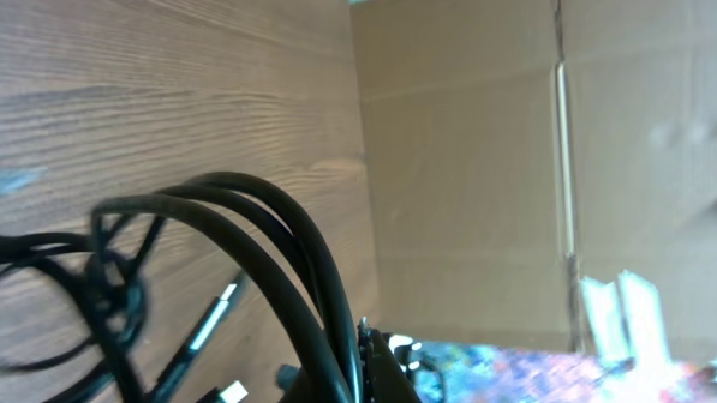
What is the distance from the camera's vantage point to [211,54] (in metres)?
0.50

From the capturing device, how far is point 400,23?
0.85 metres

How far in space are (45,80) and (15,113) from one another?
3.8cm

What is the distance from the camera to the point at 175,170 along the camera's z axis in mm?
445

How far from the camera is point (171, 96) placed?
0.44m

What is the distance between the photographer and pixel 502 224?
33.32 inches

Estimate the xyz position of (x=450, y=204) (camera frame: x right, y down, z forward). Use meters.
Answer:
(0.208, 0.007, 0.883)

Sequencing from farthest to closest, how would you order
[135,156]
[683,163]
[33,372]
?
[683,163] > [135,156] > [33,372]

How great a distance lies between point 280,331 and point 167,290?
0.23 metres

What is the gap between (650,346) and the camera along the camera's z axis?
777mm

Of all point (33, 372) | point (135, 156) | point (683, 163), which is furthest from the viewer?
point (683, 163)

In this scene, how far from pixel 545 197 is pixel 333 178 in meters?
0.44

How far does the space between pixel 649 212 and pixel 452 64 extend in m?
0.48

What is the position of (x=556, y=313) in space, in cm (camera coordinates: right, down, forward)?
(42.9, 24.3, 83.9)

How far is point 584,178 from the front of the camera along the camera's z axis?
2.510 feet

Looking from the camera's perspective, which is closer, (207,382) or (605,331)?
(207,382)

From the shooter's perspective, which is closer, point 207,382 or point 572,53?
point 207,382

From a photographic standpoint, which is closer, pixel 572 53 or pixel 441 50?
pixel 572 53

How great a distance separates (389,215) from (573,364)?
0.52 meters

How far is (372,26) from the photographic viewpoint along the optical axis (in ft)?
2.88

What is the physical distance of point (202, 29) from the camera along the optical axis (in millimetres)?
487

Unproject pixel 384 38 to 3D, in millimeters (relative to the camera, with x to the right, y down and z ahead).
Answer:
(58, -361, 870)

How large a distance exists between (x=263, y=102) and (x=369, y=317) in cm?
57.3
